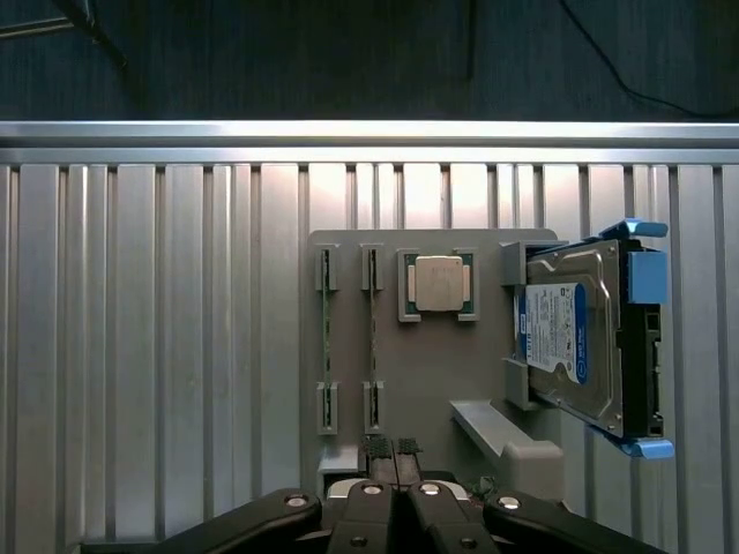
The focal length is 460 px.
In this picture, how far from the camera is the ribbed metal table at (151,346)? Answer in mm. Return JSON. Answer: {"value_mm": 372}
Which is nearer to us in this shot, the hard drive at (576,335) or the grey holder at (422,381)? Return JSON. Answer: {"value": "hard drive"}
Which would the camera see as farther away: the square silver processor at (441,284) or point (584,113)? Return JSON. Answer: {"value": "point (584,113)"}
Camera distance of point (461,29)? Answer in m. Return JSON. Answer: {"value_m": 1.281}
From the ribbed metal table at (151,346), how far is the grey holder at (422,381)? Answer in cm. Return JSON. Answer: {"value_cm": 22.3}
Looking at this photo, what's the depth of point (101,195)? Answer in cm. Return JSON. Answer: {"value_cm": 37.6}
